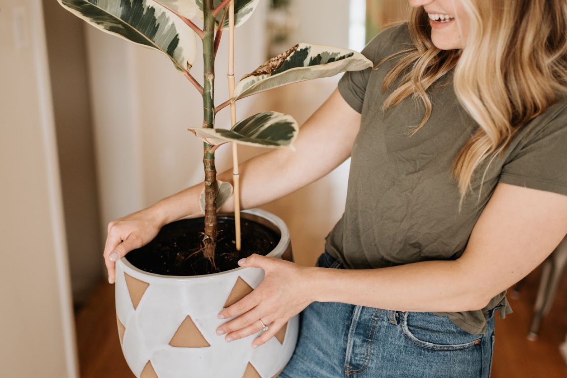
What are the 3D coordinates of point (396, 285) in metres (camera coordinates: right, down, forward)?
(0.18, 0.15, 0.91)

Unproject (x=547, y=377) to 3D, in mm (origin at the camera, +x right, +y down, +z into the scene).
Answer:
(1030, 737, 2236)

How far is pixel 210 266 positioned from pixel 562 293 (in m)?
2.44

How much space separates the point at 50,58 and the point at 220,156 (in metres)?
2.26

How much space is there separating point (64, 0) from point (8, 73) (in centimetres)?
79

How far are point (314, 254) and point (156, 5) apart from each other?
2.37 meters

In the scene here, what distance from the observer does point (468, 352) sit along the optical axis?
1.02 metres

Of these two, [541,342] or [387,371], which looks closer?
[387,371]

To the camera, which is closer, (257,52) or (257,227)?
(257,227)

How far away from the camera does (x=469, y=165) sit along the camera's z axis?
89cm

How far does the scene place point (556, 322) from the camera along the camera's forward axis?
2589 millimetres

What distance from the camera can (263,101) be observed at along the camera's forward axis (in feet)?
19.6

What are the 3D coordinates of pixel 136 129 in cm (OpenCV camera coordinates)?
(-66, -27, 259)

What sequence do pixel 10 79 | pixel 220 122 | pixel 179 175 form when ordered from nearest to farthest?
pixel 10 79 → pixel 179 175 → pixel 220 122

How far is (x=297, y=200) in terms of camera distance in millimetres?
3900

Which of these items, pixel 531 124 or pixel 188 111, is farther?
pixel 188 111

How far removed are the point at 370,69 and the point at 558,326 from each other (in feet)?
6.62

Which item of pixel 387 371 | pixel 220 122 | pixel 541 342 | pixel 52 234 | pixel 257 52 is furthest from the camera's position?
pixel 257 52

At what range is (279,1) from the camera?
7697mm

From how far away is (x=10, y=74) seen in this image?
4.84ft

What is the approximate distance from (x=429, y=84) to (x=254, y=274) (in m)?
0.44

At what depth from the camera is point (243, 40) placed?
578 cm

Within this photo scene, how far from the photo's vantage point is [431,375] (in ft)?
3.31
